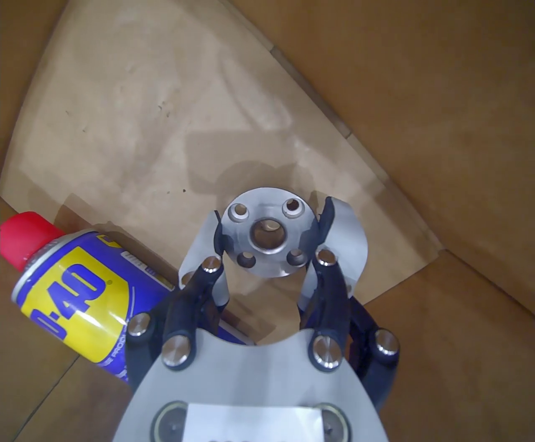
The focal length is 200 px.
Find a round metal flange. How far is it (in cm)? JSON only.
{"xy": [272, 230], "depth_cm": 12.0}
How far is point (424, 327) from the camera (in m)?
0.115
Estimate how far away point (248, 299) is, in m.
0.165
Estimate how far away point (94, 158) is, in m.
0.134
